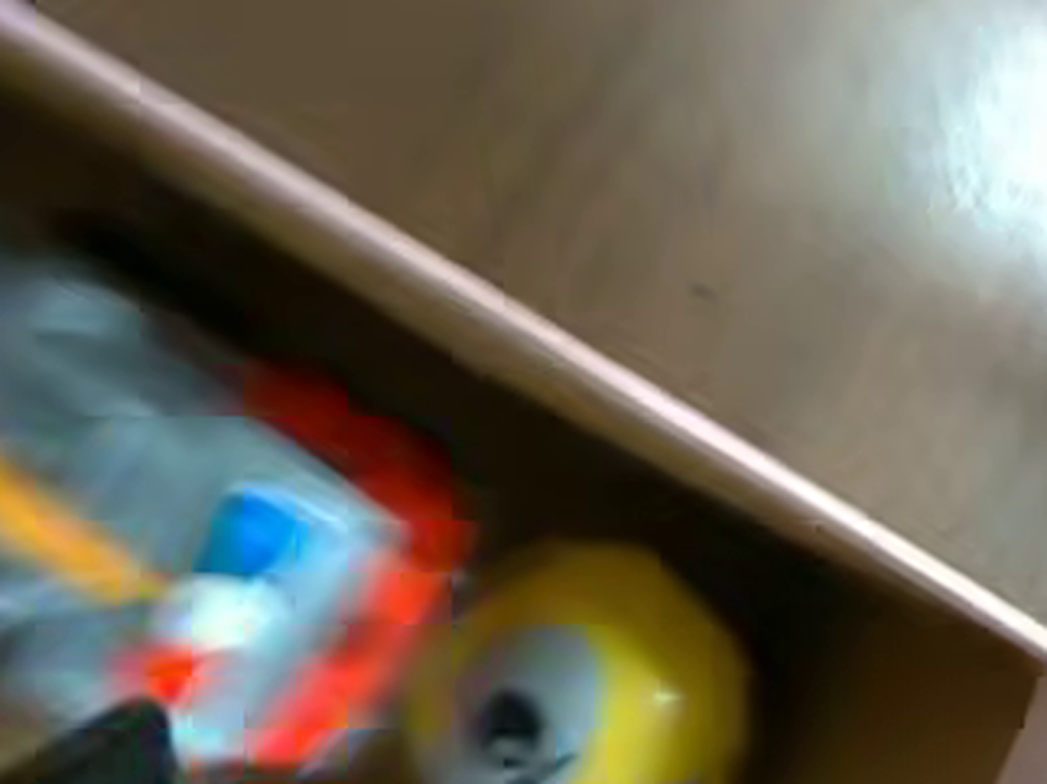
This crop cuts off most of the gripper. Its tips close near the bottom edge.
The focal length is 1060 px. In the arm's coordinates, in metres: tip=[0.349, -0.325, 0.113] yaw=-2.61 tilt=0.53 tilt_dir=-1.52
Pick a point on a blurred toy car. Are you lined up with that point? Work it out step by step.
Blurred toy car: pixel (108, 525)
Going straight down, the gripper lands at: (534, 596)
Error right in the image ≈ -0.055 m
Error up in the image ≈ 0.016 m
Image right, in the arm's axes = (cos(yaw), sin(yaw)) = (cos(-2.61), sin(-2.61)) = (-0.862, -0.507)
Image up, in the arm's axes = (-sin(yaw), cos(yaw)) = (0.507, -0.862)
Move = error right × image right + error up × image up = -0.055 × (-0.862, -0.507) + 0.016 × (0.507, -0.862) = (0.056, 0.014) m
Target = tip + move = (0.349, -0.325) + (0.056, 0.014) = (0.405, -0.311) m
Length of the move = √(0.056² + 0.014²) = 0.058 m
Lined up (within 0.02 m)? 0.058 ≥ 0.02, so no
